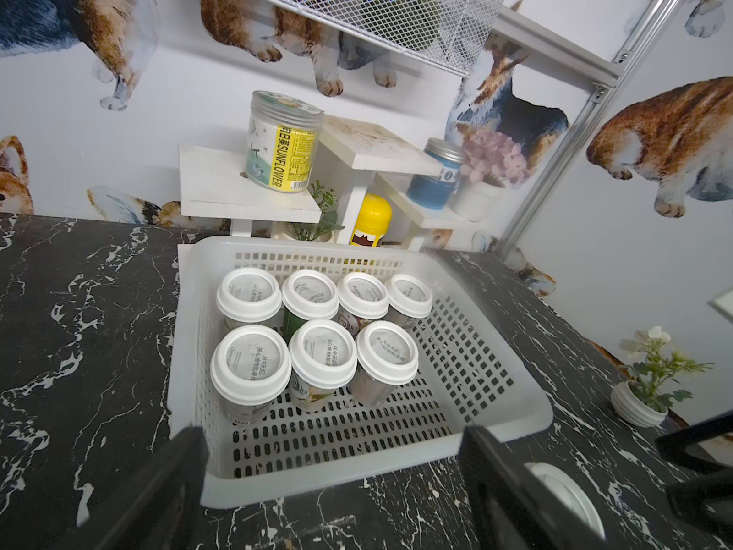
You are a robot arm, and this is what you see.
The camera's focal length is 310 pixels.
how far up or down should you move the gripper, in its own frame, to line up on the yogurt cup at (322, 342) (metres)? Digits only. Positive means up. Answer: -0.121
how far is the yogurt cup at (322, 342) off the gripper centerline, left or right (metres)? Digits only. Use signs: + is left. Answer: 0.014
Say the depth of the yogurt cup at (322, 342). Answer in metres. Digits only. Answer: 0.320
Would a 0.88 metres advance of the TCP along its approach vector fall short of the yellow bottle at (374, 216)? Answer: No.
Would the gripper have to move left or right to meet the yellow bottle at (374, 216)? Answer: right
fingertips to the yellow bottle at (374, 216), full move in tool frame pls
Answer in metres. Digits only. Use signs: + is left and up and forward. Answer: [-0.061, -0.065, 0.411]
